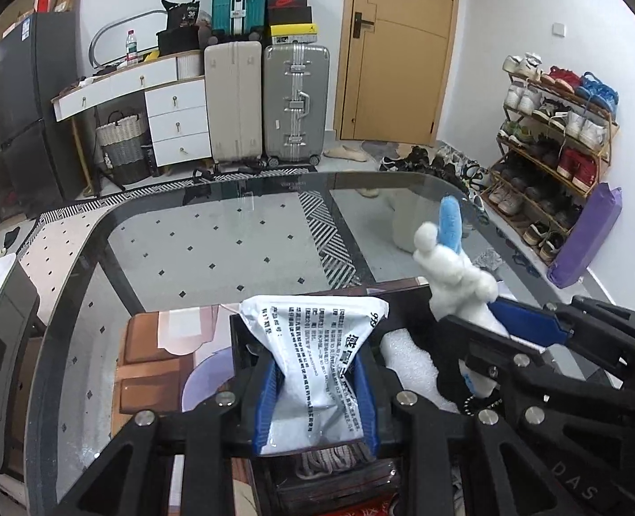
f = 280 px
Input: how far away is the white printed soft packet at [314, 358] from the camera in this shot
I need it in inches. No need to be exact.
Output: 4 in
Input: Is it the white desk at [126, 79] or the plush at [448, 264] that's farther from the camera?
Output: the white desk
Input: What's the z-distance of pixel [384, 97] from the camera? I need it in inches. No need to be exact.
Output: 72 in
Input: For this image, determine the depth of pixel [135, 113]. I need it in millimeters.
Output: 1209 mm
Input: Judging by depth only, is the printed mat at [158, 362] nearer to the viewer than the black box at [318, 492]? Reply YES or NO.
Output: NO
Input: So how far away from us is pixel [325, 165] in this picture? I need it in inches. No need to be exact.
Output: 62 in
